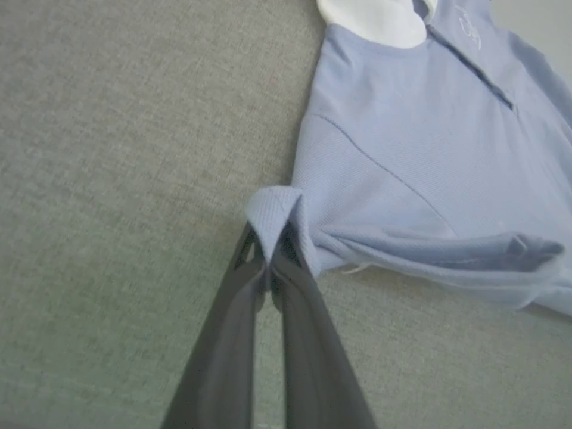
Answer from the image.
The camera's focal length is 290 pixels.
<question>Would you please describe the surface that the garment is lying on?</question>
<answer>It is lying on a plain, greyish-green textured surface that looks like woven fabric or carpet.</answer>
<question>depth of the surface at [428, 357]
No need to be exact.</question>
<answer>Roughly 0.16 metres.</answer>
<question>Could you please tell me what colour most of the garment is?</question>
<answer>Light blue</answer>
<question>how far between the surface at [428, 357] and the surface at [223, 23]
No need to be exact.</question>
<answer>Roughly 0.21 metres.</answer>
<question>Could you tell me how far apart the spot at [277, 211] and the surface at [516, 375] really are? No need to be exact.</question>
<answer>Roughly 0.21 metres.</answer>
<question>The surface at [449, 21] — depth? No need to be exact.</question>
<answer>Roughly 0.22 metres.</answer>
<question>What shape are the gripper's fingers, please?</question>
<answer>Long and tapering towards the tips</answer>
